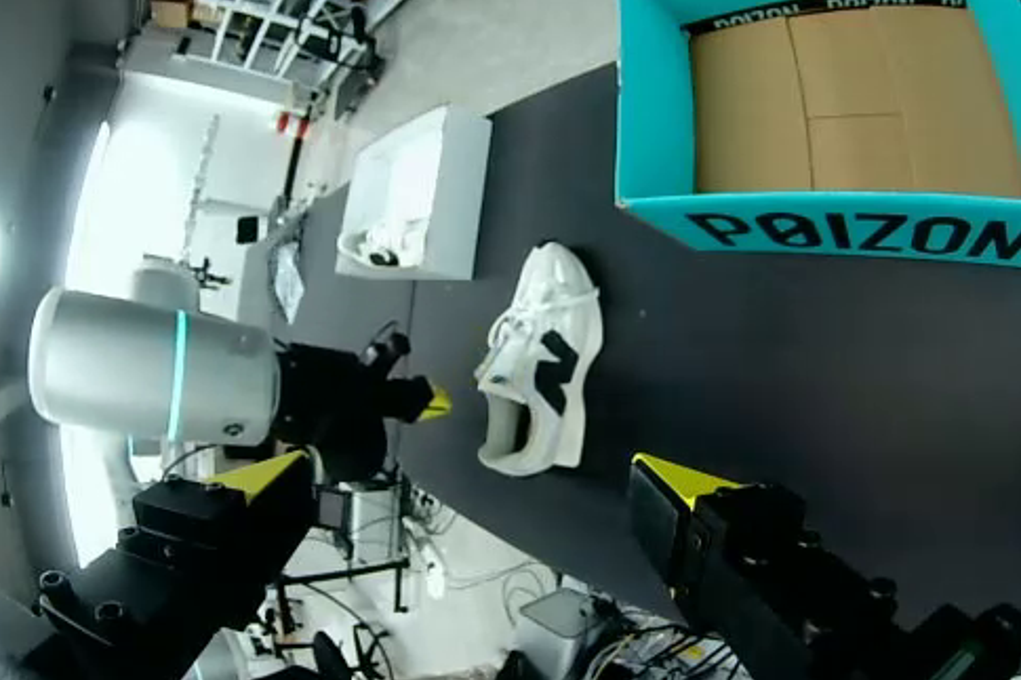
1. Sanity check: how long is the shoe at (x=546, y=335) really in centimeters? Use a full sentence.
In real life, the shoe at (x=546, y=335) is about 27.9 cm long.
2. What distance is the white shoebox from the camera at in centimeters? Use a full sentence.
Seen from the camera, the white shoebox lies at a depth of 69.3 cm.
